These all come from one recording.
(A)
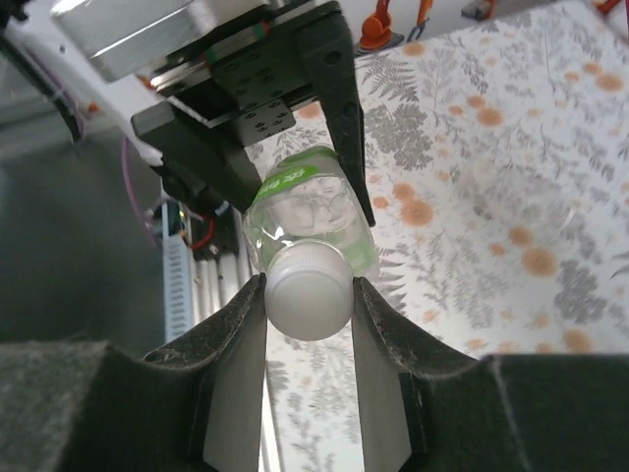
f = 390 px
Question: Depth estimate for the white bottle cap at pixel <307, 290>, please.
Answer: Approx. 13.2 cm

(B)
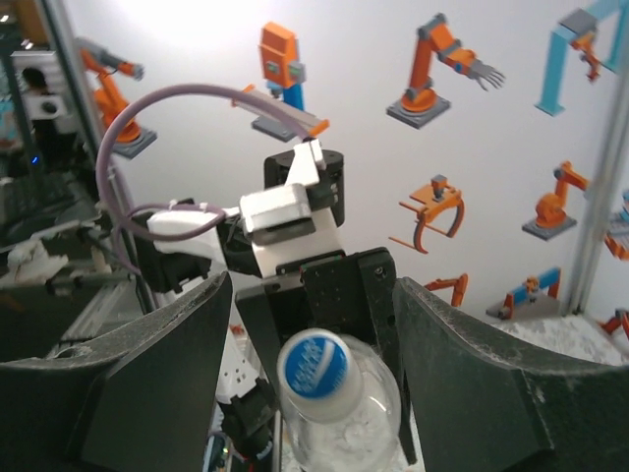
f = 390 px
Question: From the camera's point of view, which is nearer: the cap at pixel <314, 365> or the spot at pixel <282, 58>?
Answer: The cap at pixel <314, 365>

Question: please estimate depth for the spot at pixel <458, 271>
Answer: Approx. 92.1 cm

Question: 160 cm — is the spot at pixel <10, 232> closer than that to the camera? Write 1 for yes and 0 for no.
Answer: 1

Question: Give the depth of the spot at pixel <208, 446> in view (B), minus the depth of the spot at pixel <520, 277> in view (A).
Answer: 18.9 cm

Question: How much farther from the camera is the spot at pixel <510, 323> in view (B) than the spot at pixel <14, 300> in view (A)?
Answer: 30.7 cm

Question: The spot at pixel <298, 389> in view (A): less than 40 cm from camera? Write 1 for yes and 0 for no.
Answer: 0

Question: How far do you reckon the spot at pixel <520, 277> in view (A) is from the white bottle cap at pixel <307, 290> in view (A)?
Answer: Approx. 45.8 cm

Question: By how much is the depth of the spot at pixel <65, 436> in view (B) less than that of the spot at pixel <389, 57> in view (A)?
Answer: 68.2 cm

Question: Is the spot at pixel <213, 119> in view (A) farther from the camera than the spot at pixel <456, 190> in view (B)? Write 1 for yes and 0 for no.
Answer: 0

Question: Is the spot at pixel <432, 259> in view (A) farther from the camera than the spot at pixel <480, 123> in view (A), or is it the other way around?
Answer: The spot at pixel <480, 123> in view (A)

